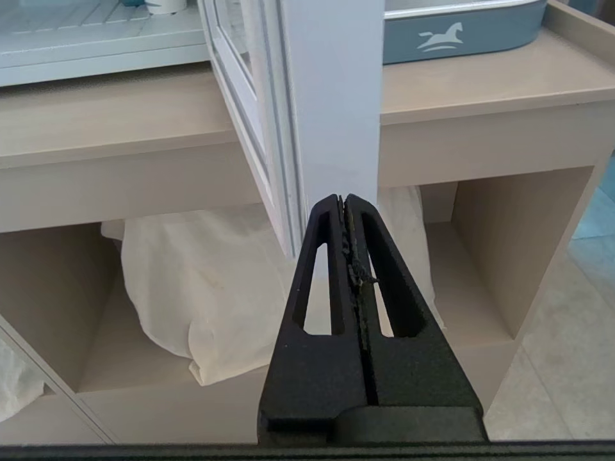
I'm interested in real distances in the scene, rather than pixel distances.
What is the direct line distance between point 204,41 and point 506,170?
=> Around 396 mm.
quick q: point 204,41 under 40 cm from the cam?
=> No.
